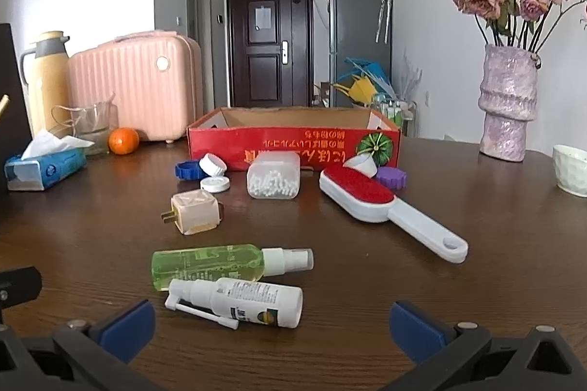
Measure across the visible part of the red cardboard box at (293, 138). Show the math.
Physical size ≈ 32.7 cm
Opposite edges: (188, 139), (400, 137)
Size in the image = √((400 − 188)² + (139 − 137)²) = 212 px
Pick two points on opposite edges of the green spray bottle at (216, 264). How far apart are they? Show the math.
Physical size ≈ 13.0 cm
Opposite edges: (151, 271), (312, 255)
Size in the image = √((312 − 151)² + (271 − 255)²) = 162 px
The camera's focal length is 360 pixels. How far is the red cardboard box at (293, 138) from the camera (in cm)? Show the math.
Depth = focal length × physical size / size in the image = 360 × 32.7 / 212 = 55.5 cm
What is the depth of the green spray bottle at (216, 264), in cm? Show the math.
Depth = focal length × physical size / size in the image = 360 × 13.0 / 162 = 28.9 cm
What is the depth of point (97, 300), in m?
0.271
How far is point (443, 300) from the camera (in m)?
0.262
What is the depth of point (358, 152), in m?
0.534
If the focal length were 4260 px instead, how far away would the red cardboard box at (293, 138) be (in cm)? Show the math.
Depth = focal length × physical size / size in the image = 4260 × 32.7 / 212 = 657.1 cm
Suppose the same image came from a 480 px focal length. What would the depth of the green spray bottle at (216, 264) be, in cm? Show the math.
Depth = focal length × physical size / size in the image = 480 × 13.0 / 162 = 38.5 cm
